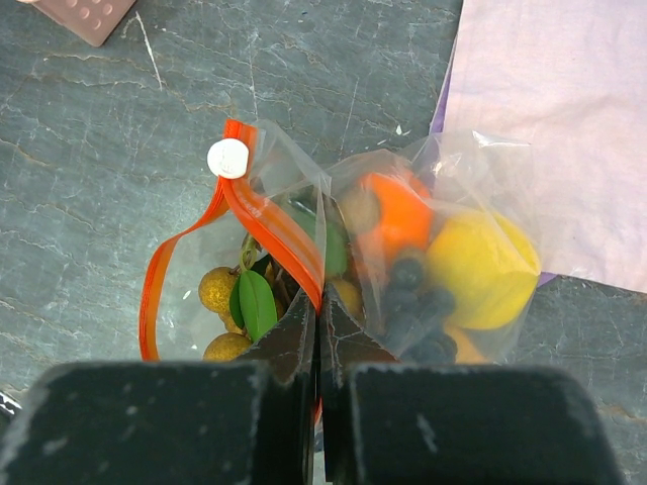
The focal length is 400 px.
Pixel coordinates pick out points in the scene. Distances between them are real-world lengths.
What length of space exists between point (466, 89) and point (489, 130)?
0.125ft

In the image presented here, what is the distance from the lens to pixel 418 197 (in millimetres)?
282

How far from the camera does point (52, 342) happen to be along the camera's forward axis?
33.1cm

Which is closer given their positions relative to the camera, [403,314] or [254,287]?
[254,287]

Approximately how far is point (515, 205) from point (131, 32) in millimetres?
345

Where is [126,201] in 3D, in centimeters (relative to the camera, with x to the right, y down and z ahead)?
(-16.4, -3.5, 32.8)

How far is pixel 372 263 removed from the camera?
26.2 cm

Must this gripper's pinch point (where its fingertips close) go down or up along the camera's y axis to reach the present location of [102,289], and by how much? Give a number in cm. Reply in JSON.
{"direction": "down", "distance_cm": 2.2}

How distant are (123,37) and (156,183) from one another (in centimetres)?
12.5

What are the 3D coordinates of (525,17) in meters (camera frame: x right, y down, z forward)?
(0.159, -0.178, 0.307)

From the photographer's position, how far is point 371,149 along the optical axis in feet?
1.069

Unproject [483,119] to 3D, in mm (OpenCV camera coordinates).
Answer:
(129, -100, 315)

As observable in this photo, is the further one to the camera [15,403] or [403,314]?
[15,403]

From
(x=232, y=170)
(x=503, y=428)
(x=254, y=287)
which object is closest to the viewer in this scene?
(x=503, y=428)

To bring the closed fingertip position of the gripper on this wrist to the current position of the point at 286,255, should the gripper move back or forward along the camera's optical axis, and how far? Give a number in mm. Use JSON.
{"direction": "back", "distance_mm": 23}

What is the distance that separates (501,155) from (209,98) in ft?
0.795

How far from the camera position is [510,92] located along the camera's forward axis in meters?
0.311

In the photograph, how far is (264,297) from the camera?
19.3 centimetres

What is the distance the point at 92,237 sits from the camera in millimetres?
329

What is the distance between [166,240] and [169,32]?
0.571 feet

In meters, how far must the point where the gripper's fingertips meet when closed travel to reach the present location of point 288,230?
0.026

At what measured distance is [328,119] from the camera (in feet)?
1.070

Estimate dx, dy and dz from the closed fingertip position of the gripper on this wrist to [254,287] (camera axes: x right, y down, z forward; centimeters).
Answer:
(-3.2, 0.5, 4.6)

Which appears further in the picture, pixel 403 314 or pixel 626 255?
pixel 626 255

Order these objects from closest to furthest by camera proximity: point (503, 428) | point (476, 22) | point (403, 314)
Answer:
point (503, 428) → point (403, 314) → point (476, 22)

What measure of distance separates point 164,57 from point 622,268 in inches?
16.27

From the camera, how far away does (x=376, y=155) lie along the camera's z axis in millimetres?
325
